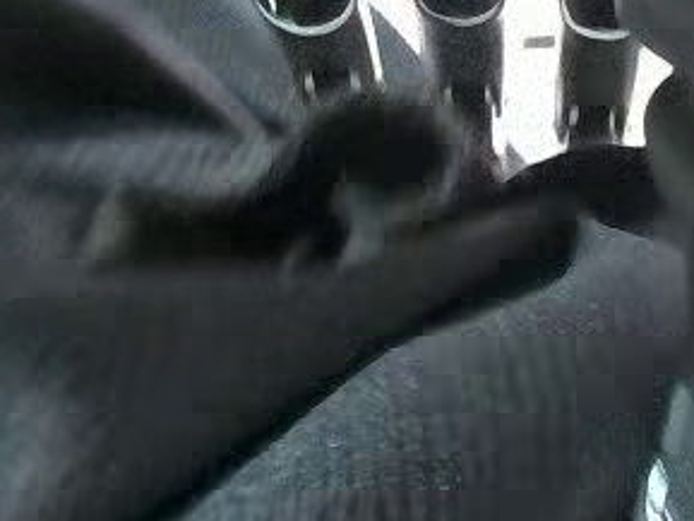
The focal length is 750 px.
Query: what depth is the surface at column 690, row 361 at
A: 0.07 metres B: 0.05 metres C: 0.10 metres
Result: A
Query: Please give distance of the surface at column 351, row 97 from the surface at column 690, row 361.
A: 0.12 metres B: 0.42 metres C: 0.06 metres D: 0.22 metres
Result: C
Query: What's the depth of the surface at column 351, row 97 in this frame?
A: 0.34 metres B: 0.19 metres C: 0.11 metres
Result: C
Query: The surface at column 325, row 82 — depth?
A: 0.31 metres B: 0.11 metres C: 0.18 metres D: 0.51 metres
Result: B
Query: How far is the surface at column 318, row 78 from where the picture was taken?
A: 0.16 metres B: 0.11 metres
Result: B
